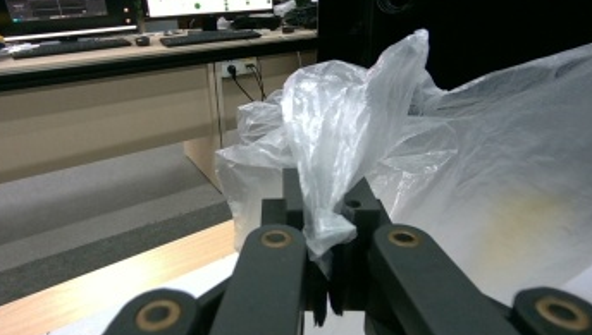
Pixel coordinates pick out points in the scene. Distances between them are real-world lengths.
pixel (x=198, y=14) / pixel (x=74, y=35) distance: 2 feet
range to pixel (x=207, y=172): 7 feet
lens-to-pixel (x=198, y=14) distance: 6 feet
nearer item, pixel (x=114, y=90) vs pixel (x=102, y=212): pixel (x=114, y=90)
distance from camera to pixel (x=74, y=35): 5 feet
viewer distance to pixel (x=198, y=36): 5 feet
